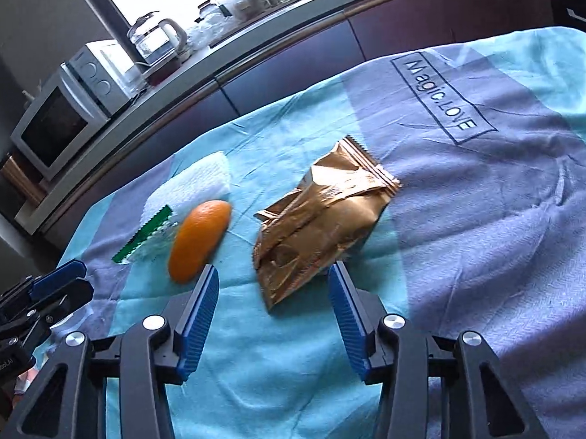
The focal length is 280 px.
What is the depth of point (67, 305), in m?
0.14
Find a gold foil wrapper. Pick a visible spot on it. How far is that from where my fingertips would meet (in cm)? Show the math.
Where the fingertips would meet: at (274, 279), depth ≈ 12.9 cm
Gold foil wrapper: at (338, 201), depth ≈ 14.6 cm
Ahead = object depth - fingertip depth = 14.6 - 12.9 = 1.7 cm
Right of the fingertips ≈ 3.5 cm
Down from the fingertips ≈ -3.8 cm
Distance = √(ahead² + right² + down²) = √(1.7² + 3.5² + (-3.8)²) = 5.4 cm
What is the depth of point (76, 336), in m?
0.06
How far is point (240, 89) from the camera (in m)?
0.57
